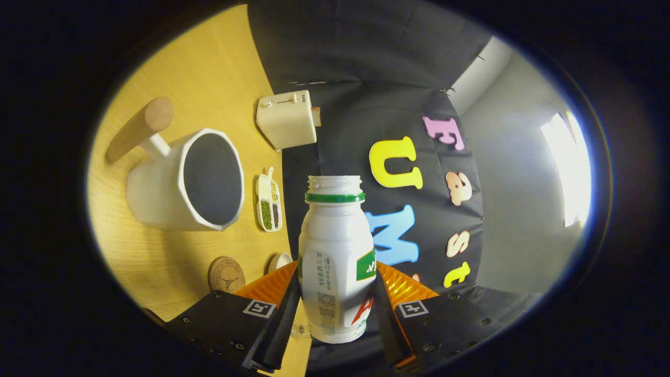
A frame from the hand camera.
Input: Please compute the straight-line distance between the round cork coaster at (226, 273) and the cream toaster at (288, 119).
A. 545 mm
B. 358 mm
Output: A. 545 mm
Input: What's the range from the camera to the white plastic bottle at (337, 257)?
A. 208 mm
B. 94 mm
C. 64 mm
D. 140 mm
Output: B. 94 mm
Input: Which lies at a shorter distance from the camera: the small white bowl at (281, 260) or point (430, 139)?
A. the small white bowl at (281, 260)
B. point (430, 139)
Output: A. the small white bowl at (281, 260)
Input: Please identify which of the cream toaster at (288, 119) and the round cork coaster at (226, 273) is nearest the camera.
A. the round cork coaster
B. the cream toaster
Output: A. the round cork coaster
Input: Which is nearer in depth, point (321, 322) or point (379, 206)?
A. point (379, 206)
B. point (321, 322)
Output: B. point (321, 322)
